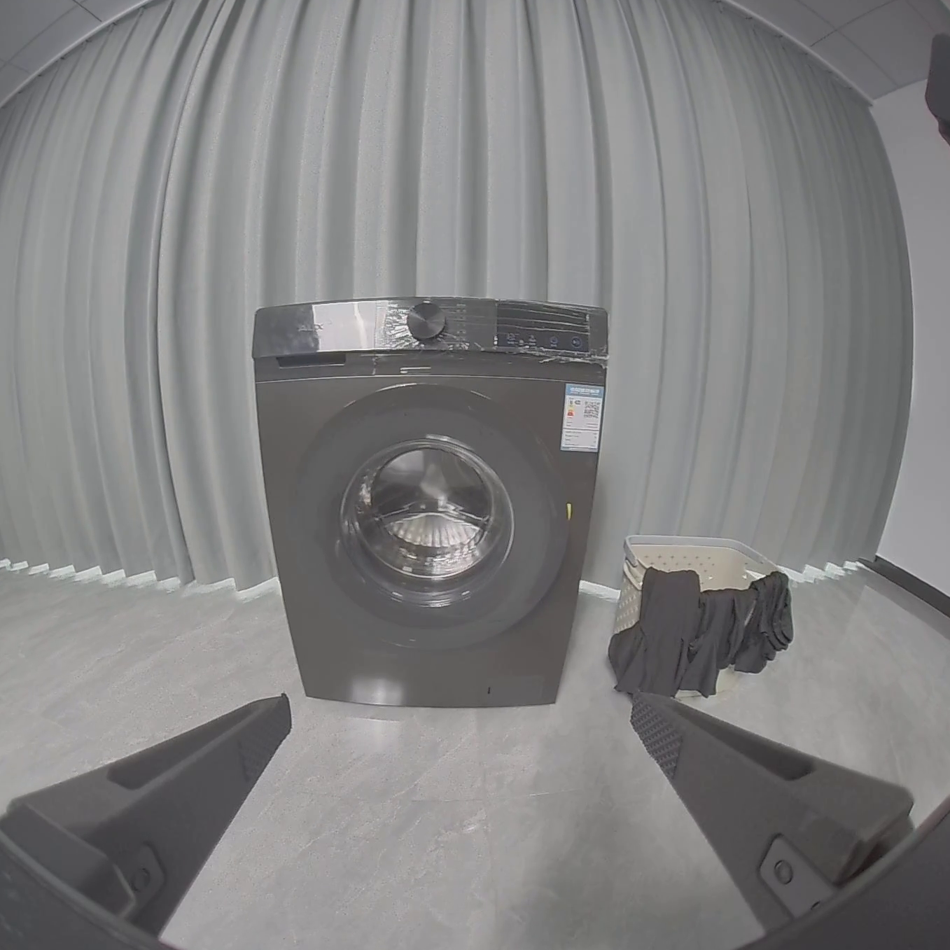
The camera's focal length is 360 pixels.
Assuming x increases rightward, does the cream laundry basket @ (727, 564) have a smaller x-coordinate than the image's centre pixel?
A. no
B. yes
A.
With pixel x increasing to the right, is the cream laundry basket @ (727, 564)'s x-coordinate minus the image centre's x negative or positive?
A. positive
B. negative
A.
